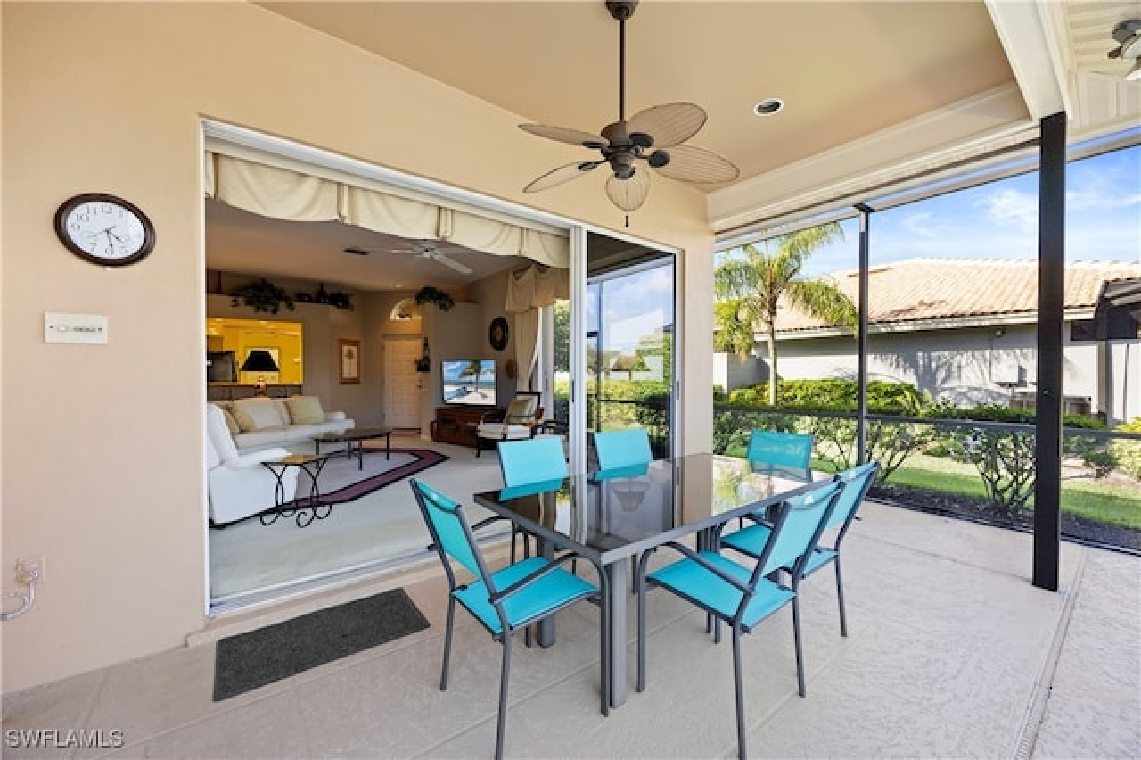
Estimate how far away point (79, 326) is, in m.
1.748
